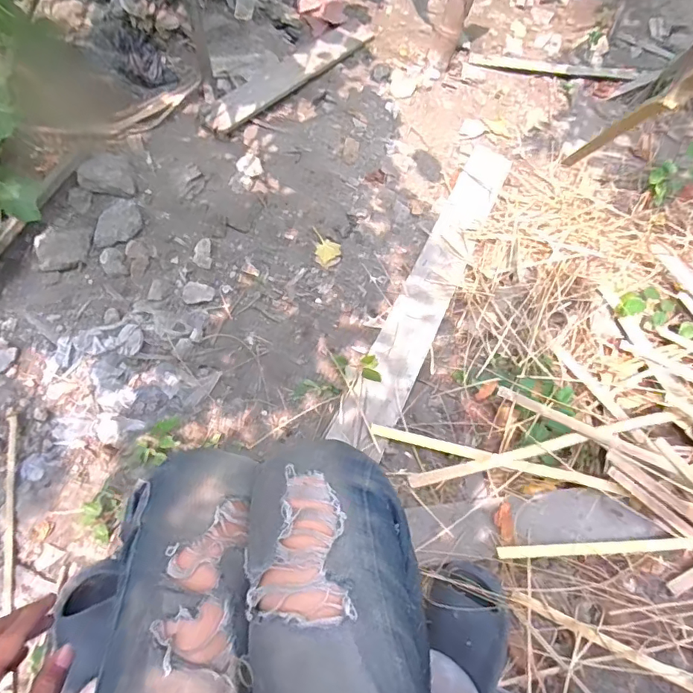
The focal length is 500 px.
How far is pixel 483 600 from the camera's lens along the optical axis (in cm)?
74.0

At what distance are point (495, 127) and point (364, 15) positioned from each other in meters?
0.52

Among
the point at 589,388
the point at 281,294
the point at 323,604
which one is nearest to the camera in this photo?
the point at 323,604

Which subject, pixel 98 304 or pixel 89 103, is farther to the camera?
pixel 89 103

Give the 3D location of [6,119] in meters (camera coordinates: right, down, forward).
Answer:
(-0.649, -0.433, 0.946)

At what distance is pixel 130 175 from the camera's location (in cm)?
114.5

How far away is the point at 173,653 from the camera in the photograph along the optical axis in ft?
1.20

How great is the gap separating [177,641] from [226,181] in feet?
3.40

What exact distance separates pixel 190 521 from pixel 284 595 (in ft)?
0.34

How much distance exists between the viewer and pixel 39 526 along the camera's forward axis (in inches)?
32.20

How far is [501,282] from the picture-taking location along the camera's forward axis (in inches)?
43.30

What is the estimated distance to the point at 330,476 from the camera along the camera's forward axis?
0.39 m

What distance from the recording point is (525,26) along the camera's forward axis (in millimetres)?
1486

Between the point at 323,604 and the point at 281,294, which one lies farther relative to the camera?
the point at 281,294

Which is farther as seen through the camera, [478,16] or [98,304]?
[478,16]

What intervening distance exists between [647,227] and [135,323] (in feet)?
3.82

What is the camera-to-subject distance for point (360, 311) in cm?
108.3

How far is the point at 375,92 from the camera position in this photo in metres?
1.35

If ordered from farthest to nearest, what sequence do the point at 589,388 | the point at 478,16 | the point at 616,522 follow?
the point at 478,16 → the point at 589,388 → the point at 616,522

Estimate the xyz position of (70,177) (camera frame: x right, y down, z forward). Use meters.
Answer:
(-0.620, -0.379, 1.113)

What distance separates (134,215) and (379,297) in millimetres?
581

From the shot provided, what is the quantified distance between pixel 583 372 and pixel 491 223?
413mm

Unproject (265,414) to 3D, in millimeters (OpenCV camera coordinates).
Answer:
(-156, 132, 960)
